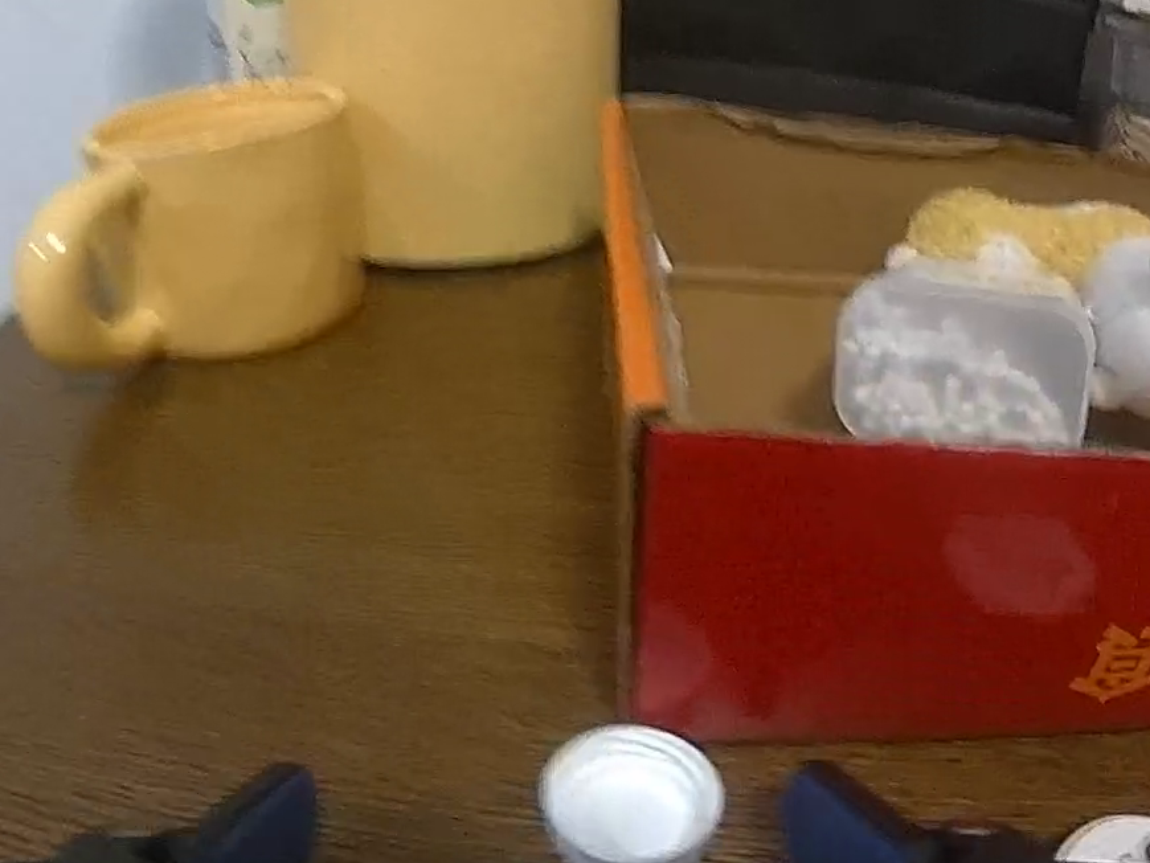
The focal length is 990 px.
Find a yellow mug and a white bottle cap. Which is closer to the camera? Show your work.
Yellow mug: at (200, 233), depth ≈ 28.8 cm
White bottle cap: at (627, 821), depth ≈ 15.8 cm
Depths: 15.8 < 28.8
Answer: white bottle cap
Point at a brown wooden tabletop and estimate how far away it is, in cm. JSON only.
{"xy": [57, 579], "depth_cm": 22.3}
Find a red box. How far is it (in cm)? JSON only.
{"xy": [1023, 579], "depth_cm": 15.0}
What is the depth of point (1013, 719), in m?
0.173
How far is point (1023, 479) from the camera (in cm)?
13.7
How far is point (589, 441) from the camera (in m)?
0.270
